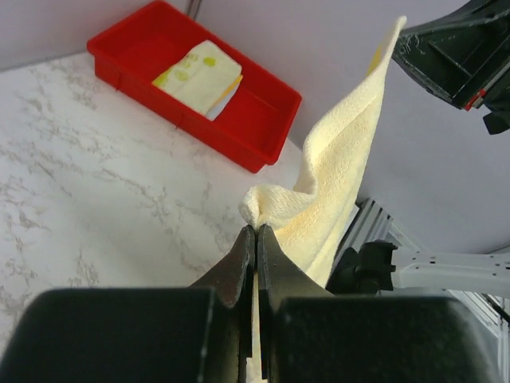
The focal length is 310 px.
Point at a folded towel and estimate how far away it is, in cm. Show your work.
Location: (199, 73)
Edge pixels: (179, 61), (231, 97)
Size in pixels = √((231 − 179)² + (97 − 61)²) = 63 px
True size ≈ 14.6 cm
Distance from the camera = focal length × true size ÷ size in pixels = 310 × 14.6 ÷ 63 = 71.8 cm
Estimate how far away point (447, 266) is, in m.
0.517
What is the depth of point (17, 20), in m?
0.531
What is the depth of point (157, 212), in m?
0.569
